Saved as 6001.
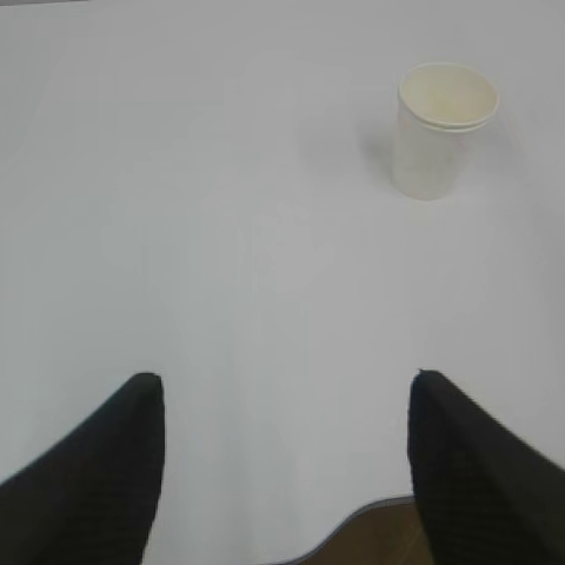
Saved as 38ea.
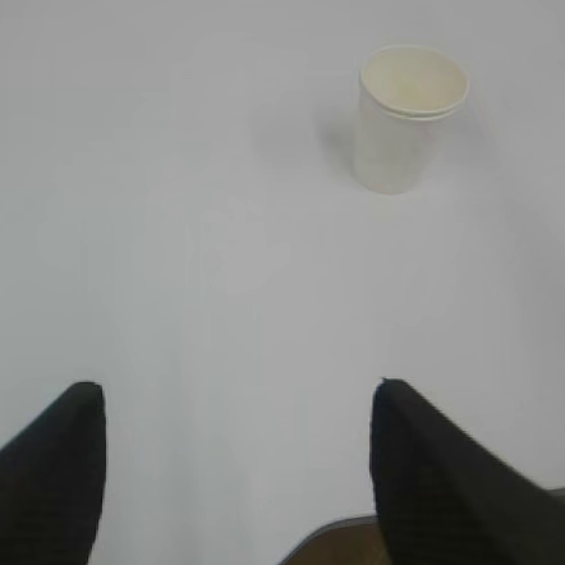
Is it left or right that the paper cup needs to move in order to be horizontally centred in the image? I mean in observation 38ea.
left
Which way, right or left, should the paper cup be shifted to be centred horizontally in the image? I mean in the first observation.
left
